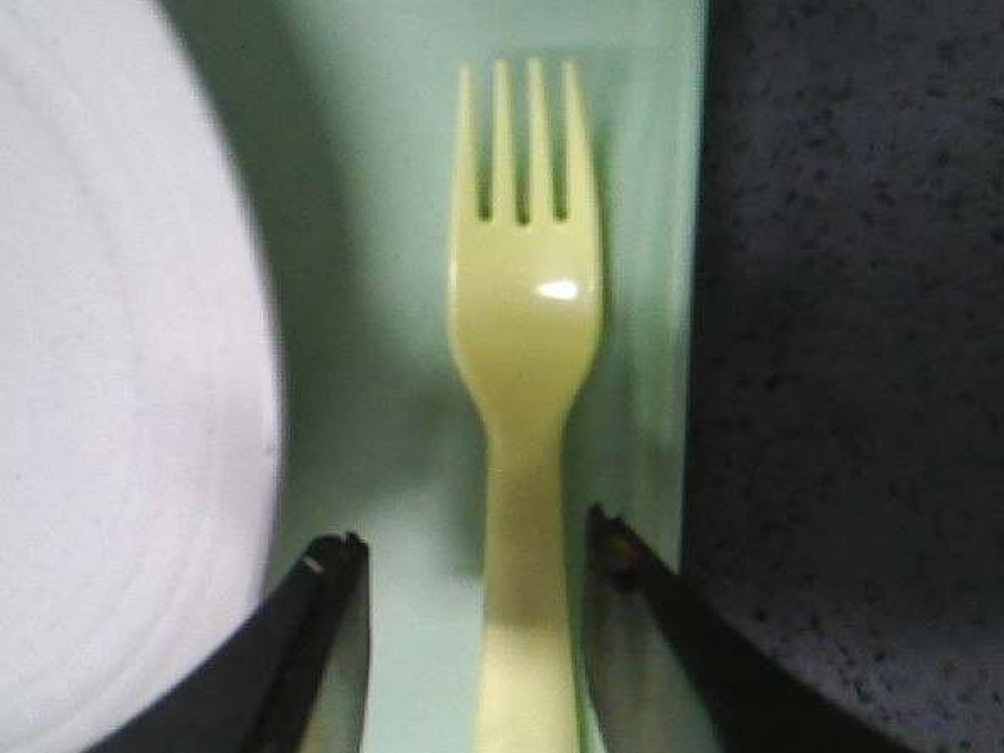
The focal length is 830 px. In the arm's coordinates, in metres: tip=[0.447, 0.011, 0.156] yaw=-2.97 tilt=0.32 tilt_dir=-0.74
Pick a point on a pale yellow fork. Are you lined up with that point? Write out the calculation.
Pale yellow fork: at (523, 307)
Where the gripper would land: (507, 533)
Error right in the image ≈ 0.004 m
Error up in the image ≈ 0.039 m
Image right, in the arm's axes = (cos(yaw), sin(yaw)) = (cos(-2.97), sin(-2.97)) = (-0.985, -0.171)
Image up, in the arm's axes = (-sin(yaw), cos(yaw)) = (0.171, -0.985)
Move = error right * image right + error up * image up = 0.004 * (-0.985, -0.171) + 0.039 * (0.171, -0.985) = (0.003, -0.039) m
New position = tip + move = (0.447, 0.011) + (0.003, -0.039) = (0.450, -0.028) m
Length of the move = sqrt(0.003^2 + (-0.039)^2) = 0.039 m
Lined up (within 0.02 m)? 0.039 >= 0.02, so no
